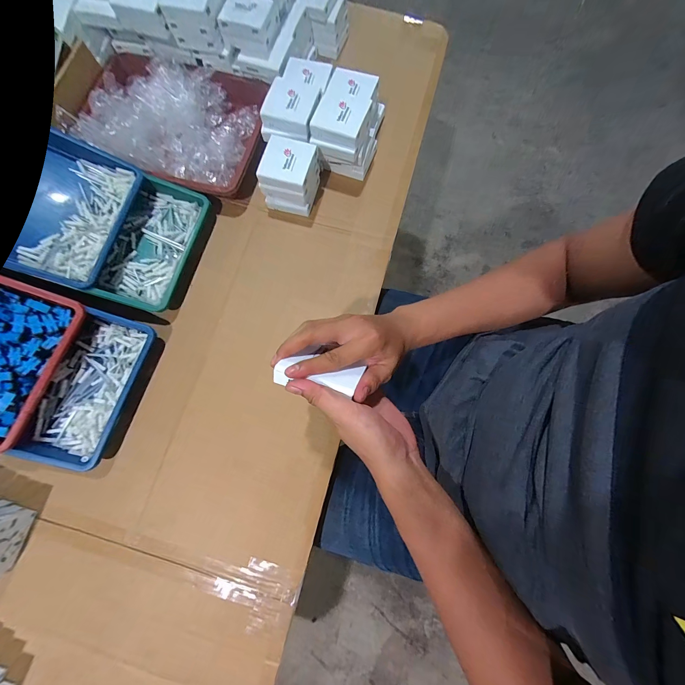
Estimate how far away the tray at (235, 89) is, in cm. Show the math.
Edges: (53, 99), (263, 144)
Physical size ≈ 42.1 cm
Size in pixels = √((263 - 53)² + (144 - 99)²) = 215 px
Focal length ≈ 290 px
Depth = focal length × physical size / size in pixels = 290 × 42.1 / 215 = 56.8 cm
